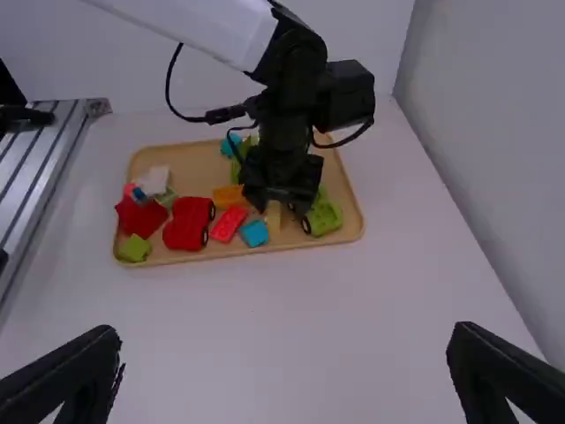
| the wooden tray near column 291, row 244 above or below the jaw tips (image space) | Above. |
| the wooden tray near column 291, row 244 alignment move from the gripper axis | Right 1 cm, then down 19 cm. |
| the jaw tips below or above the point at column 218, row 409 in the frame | Above. |
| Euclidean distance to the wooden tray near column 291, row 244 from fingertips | 42 cm. |
